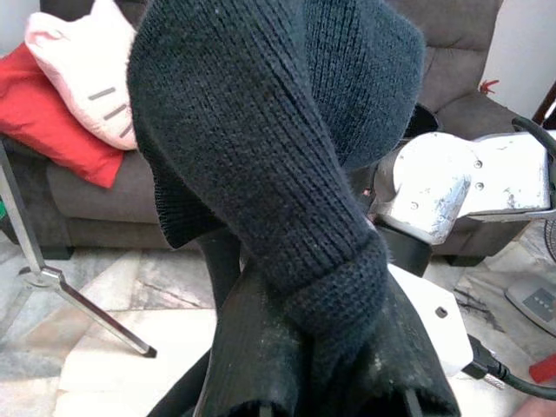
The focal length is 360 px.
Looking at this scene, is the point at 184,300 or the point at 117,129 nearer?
the point at 117,129

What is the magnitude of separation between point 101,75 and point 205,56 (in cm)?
94.7

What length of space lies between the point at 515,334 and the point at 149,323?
1.246 meters

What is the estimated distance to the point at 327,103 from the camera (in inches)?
3.09

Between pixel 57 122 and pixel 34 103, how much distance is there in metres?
0.062

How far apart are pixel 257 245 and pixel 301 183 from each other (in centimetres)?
1.3

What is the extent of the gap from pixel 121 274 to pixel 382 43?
1.247 meters

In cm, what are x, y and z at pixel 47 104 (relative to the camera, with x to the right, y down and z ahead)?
(-56.5, -26.0, 85.4)

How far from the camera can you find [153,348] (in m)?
0.972

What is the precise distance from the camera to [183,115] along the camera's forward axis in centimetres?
6.4

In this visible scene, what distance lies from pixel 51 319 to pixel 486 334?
140.2cm

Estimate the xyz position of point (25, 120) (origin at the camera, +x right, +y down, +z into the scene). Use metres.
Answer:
(-0.600, -0.216, 0.831)

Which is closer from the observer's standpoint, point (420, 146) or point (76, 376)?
point (420, 146)

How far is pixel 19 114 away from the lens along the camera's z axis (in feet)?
2.707

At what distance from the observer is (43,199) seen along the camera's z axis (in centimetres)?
99.2

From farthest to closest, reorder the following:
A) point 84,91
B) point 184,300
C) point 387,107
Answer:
point 184,300
point 84,91
point 387,107

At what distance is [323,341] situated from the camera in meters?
0.057

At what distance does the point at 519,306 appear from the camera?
4.354 feet

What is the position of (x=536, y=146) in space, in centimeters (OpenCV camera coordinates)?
(16.9, -4.3, 23.0)

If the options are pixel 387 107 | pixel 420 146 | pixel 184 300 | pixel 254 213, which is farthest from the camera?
pixel 184 300

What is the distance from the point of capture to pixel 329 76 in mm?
76

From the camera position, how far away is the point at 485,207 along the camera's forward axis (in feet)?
0.794

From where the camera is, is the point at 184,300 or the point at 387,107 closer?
the point at 387,107
